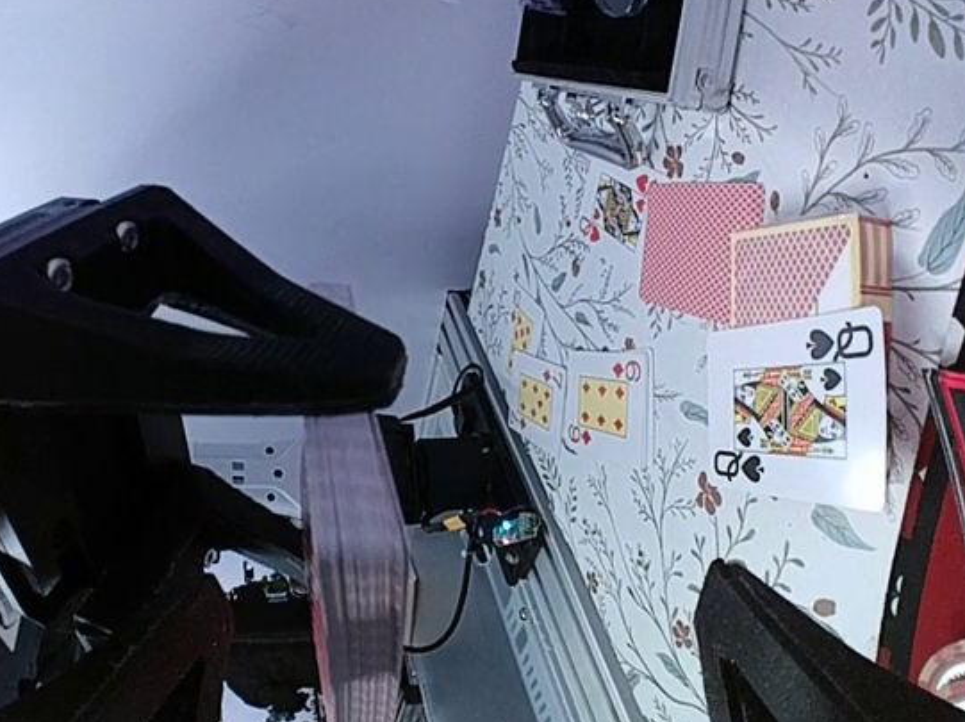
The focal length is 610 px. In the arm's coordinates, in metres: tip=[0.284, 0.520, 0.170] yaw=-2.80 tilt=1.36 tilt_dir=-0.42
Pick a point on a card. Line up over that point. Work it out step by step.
Card: pixel (796, 387)
Going straight down, the gripper lands at: (950, 503)
Offset right in the image ≈ -0.045 m
Offset up in the image ≈ 0.046 m
Image right, in the arm's axes = (cos(yaw), sin(yaw)) = (cos(-2.80), sin(-2.80)) = (-0.942, -0.335)
Image up, in the arm's axes = (-sin(yaw), cos(yaw)) = (0.335, -0.942)
Move = offset right · image right + offset up · image up = -0.045 · (-0.942, -0.335) + 0.046 · (0.335, -0.942) = (0.058, -0.028) m
New position = tip + move = (0.284, 0.520) + (0.058, -0.028) = (0.342, 0.492) m
Length of the move = √(0.058² + (-0.028)²) = 0.064 m
Lined up before moving (within 0.02 m)? 0.064 ≥ 0.02, so no
